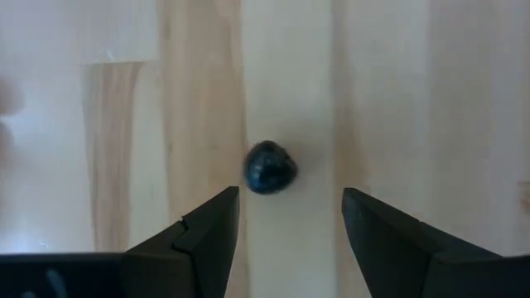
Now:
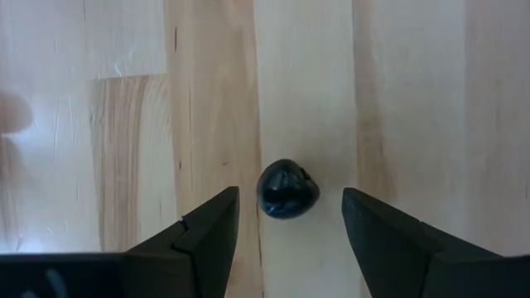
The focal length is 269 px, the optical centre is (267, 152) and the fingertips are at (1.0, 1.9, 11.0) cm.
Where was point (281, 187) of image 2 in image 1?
[264, 167]
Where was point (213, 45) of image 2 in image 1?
[202, 37]
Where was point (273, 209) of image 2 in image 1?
[256, 185]
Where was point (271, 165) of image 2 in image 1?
[255, 146]
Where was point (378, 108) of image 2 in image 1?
[353, 104]
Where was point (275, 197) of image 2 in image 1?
[258, 175]
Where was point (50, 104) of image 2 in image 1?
[45, 89]
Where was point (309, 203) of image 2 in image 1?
[288, 180]
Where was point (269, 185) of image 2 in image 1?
[253, 164]
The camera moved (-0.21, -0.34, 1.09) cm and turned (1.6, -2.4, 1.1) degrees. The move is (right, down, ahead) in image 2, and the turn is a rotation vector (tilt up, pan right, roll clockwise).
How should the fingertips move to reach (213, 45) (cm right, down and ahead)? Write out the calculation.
In image 1: (202, 37)
Lens distortion: small
With the camera's turn undone = (202, 37) rotated by (-1.6, 2.4, -1.1) degrees = (212, 48)
Disparity in y = 48 - 45 = 3 px, too small to triangulate
Estimated depth ~ 12.6 cm
Right of the camera = (x - centre x) * depth / focal length = (213 - 267) * 12.6 / 269 = -2.5 cm
Down from the camera = (y - centre y) * depth / focal length = (45 - 152) * 12.6 / 269 = -5.0 cm
From the fingertips = (right, down, depth) - fingertips = (-2.5, -5.0, 12.6) - (1.0, 1.9, 11.0) = (-3.5, -6.9, 1.6) cm
Would closing now pinch that exact spot? no
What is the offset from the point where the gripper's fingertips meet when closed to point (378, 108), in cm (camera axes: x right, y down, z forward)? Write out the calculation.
In image 1: (353, 104)
Lens distortion: small
With the camera's turn undone = (353, 104) rotated by (-1.6, 2.4, -1.1) degrees = (364, 109)
Disparity in x = 364 - 378 = -14 px
Pixels from centre = 364 - 267 = 97 px
Depth = (focal length * move right - pixels from centre * move ahead) / disparity = (269 * (-0.21) - 97 * 1.09) / (-14) = (-56.49 - 105.73) / (-14) = -162.22 / (-14) = 11.6 cm
Right of the camera = (x - centre x) * depth / focal length = (378 - 267) * 11.6 / 269 = 4.8 cm
Down from the camera = (y - centre y) * depth / focal length = (108 - 152) * 11.6 / 269 = -1.9 cm
From the fingertips = (right, down, depth) - fingertips = (4.8, -1.9, 11.6) - (1.0, 1.9, 11.0) = (3.8, -3.8, 0.6) cm
Would closing now pinch that exact spot? no
